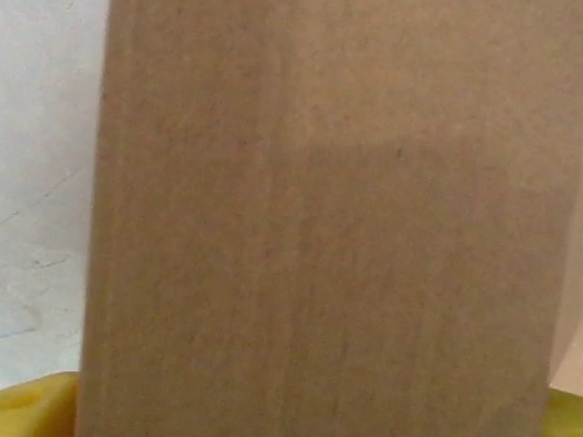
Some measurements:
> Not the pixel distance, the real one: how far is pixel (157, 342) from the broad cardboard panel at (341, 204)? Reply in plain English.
roughly 2.4 cm
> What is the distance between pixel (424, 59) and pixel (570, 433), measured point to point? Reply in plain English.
Around 5.1 cm.
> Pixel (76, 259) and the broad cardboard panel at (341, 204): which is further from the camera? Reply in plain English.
Pixel (76, 259) is further away.
